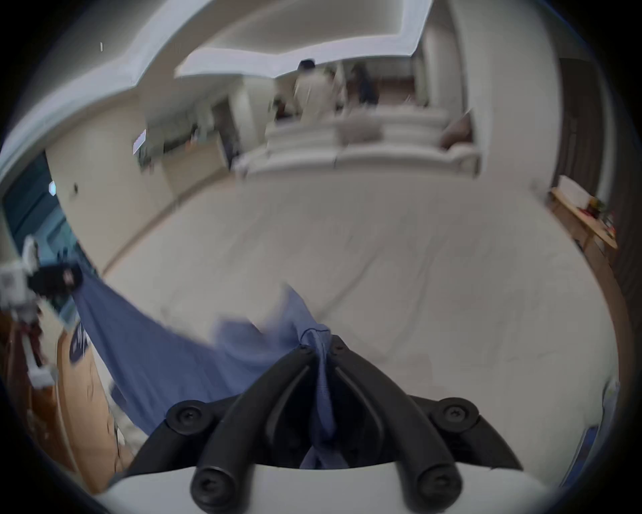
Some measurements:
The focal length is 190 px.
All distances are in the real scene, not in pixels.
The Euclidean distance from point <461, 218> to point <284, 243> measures 47.2 cm.
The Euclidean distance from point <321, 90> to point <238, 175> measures 145.8 cm.
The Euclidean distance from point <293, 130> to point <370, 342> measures 259.7 cm.
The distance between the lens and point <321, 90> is 162.4 cm.
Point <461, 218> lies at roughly 41.4 cm from the camera.
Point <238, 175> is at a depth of 212.5 cm.
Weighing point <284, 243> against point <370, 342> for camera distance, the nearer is point <370, 342>.
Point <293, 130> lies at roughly 209.9 cm from the camera.
